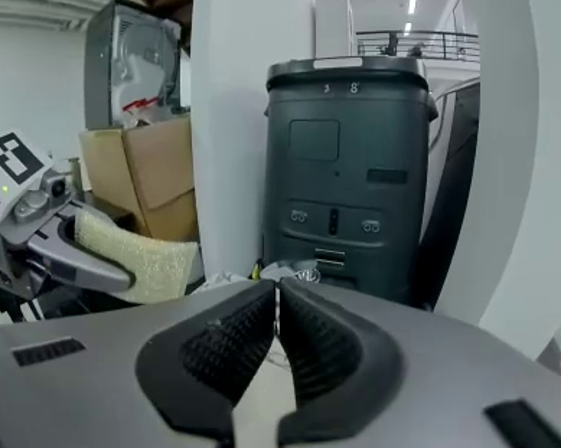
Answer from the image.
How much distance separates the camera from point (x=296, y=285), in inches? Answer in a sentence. The range from the camera to point (x=296, y=285) is 4.2 inches.
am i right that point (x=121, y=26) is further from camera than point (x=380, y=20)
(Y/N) N
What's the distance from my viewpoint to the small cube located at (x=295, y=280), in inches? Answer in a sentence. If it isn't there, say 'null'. null
